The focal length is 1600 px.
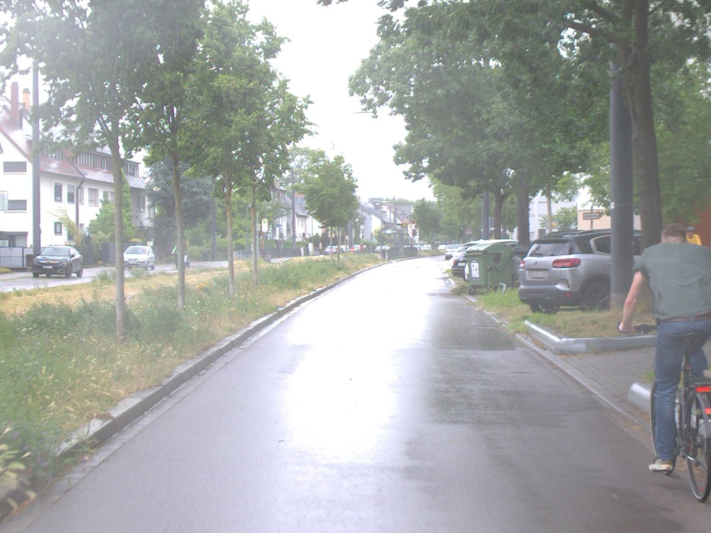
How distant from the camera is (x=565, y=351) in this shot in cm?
2212

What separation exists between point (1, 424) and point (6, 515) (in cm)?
130

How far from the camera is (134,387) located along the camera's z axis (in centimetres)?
1465

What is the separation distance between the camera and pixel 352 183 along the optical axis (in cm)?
7440

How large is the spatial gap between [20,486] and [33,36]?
386 inches

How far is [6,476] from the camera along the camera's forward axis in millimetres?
9004

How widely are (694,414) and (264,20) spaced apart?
30.8 meters

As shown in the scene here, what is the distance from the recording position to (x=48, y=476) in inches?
376

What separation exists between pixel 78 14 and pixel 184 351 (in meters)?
4.10

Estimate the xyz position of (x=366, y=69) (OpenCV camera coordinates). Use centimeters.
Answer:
(32, -584, 4777)

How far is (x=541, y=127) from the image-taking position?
1537 inches

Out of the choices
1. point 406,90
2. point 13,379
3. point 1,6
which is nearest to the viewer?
point 13,379

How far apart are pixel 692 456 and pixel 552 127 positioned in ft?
98.0

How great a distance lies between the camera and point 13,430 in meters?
9.54

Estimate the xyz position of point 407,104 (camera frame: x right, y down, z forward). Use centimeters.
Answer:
(145, -451, 4487)

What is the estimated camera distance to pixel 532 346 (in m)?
23.3

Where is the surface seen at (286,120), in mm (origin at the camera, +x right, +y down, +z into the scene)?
(-1393, -2946, 32632)

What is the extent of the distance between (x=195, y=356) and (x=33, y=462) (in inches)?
350

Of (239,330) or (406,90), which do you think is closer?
(239,330)

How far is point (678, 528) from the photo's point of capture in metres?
8.98

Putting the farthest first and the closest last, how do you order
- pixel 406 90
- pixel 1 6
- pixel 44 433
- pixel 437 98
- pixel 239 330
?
pixel 406 90, pixel 437 98, pixel 239 330, pixel 1 6, pixel 44 433

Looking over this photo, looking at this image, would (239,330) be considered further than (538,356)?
Yes

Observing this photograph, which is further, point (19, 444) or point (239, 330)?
point (239, 330)
